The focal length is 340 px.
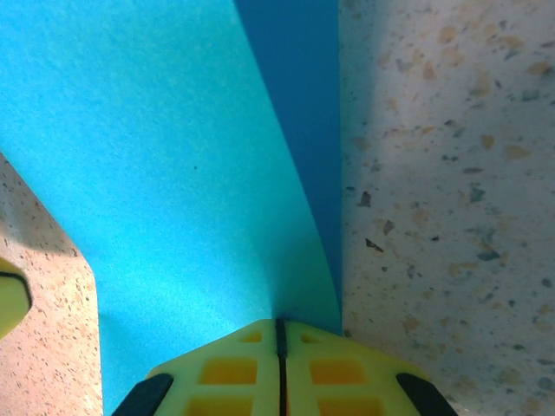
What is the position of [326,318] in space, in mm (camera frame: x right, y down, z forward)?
(12, 26, 83)

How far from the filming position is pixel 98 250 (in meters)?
0.122

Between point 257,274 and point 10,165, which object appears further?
point 10,165

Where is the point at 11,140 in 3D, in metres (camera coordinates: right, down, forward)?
(-0.101, -0.027, 0.127)

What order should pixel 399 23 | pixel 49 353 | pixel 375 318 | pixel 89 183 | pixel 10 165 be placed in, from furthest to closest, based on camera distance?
pixel 49 353, pixel 10 165, pixel 89 183, pixel 375 318, pixel 399 23

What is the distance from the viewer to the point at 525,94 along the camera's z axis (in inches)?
2.03

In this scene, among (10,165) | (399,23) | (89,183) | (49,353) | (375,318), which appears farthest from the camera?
(49,353)

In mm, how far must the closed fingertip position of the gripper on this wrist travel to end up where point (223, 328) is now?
21

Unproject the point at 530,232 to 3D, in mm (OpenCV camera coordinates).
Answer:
(43, 4, 57)

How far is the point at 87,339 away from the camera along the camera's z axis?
0.507 ft

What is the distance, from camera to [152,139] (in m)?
0.090

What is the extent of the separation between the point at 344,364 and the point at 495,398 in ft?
0.105

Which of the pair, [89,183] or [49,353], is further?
[49,353]

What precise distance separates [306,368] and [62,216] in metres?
0.111

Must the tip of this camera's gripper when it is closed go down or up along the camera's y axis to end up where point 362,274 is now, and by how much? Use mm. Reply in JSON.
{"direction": "up", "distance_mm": 21}

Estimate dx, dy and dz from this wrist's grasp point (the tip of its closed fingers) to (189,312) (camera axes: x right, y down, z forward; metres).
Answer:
(-0.030, -0.002, 0.015)

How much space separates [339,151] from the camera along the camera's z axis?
0.224 feet

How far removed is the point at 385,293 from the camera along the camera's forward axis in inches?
2.91

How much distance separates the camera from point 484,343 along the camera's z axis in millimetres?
67

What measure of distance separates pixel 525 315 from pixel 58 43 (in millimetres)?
132

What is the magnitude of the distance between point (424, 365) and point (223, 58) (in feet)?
0.264

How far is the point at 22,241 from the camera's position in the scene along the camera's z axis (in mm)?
155

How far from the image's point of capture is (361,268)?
7.5cm

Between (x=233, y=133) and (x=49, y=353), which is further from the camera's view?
(x=49, y=353)

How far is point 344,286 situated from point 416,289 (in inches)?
0.62

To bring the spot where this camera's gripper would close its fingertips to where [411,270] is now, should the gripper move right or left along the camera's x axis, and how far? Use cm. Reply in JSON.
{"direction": "right", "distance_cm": 2.6}

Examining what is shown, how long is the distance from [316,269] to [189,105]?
0.049m
